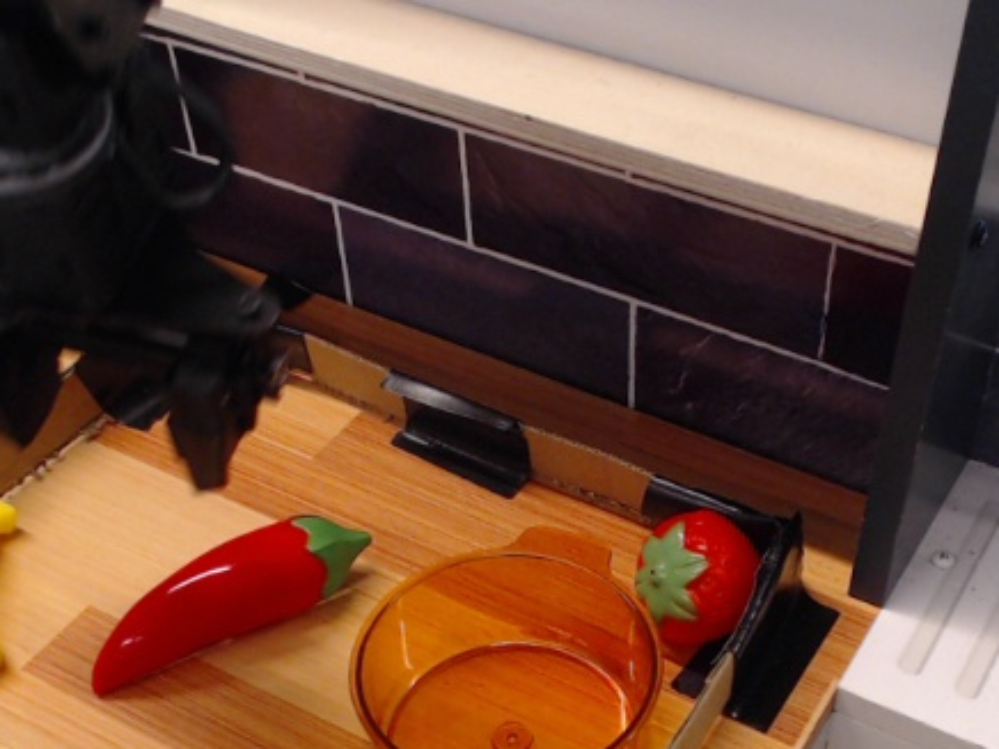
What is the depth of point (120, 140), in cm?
32.0
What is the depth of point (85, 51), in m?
0.281
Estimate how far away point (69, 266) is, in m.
0.320
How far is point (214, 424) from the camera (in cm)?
35.5
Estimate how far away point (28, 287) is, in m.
0.330
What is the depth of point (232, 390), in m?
0.355
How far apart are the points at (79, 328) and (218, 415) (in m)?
0.041
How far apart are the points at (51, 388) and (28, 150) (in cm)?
11.8
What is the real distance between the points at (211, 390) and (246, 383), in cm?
1.1
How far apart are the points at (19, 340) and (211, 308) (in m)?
0.063
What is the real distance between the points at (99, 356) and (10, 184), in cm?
7.2
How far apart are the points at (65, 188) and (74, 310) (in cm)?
4.1
